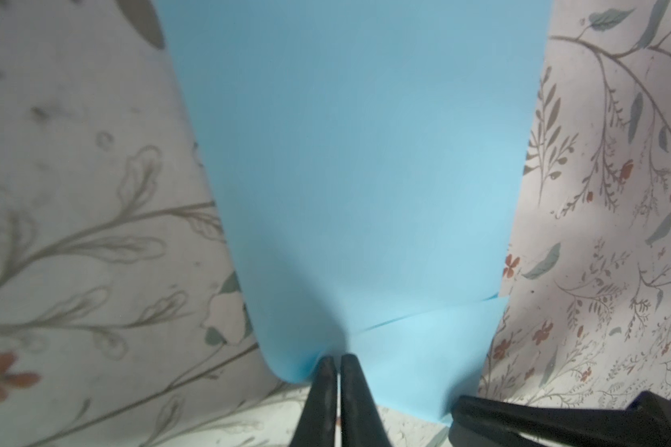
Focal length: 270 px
Before grasping the blue paper seen at (343, 246), what lateral and vertical alignment move is needed in inches? Leave out the unit. Use signs: + is right and down.

(0.1, -1.7)

How far forward of the tool tip is the blue paper seen at (343, 246), along the tool axis in inches? Leave out the unit.

0.3

